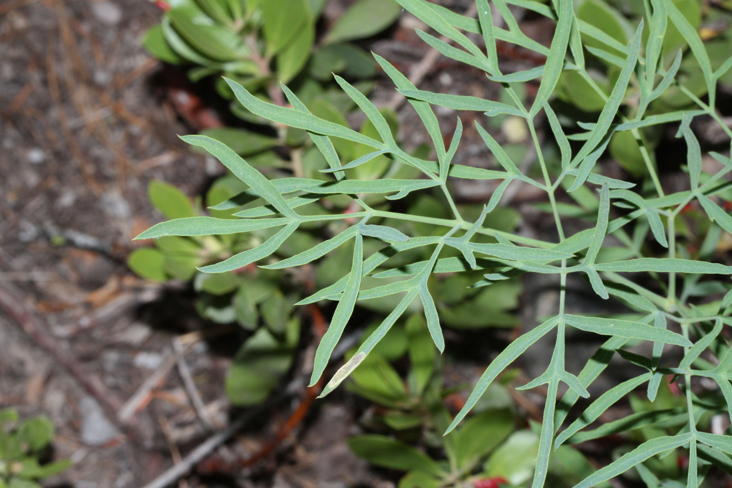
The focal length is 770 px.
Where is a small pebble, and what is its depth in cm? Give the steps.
Pixel: (95, 424)
Edges: (84, 397), (104, 443)
Span in the image = sqrt((104 - 84)**2 + (443 - 397)**2) = 50 px
Physical span ~ 3.6 cm
Depth = focal length * physical span / span in the image = 770 * 3.6 / 50 = 55.4 cm
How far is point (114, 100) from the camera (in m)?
0.575
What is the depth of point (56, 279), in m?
0.563
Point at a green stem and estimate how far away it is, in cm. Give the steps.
Pixel: (635, 135)
Edges: (583, 69), (665, 194)
Span in the image = sqrt((665 - 583)**2 + (194 - 69)**2) = 149 px
Physical span ~ 6.0 cm
Depth = focal length * physical span / span in the image = 770 * 6.0 / 149 = 31.0 cm
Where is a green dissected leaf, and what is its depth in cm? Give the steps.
Pixel: (610, 104)
Edges: (570, 190), (642, 20)
Span in the image = sqrt((642 - 570)**2 + (190 - 20)**2) = 185 px
Physical span ~ 6.8 cm
Depth = focal length * physical span / span in the image = 770 * 6.8 / 185 = 28.3 cm
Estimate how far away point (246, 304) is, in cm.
42.6
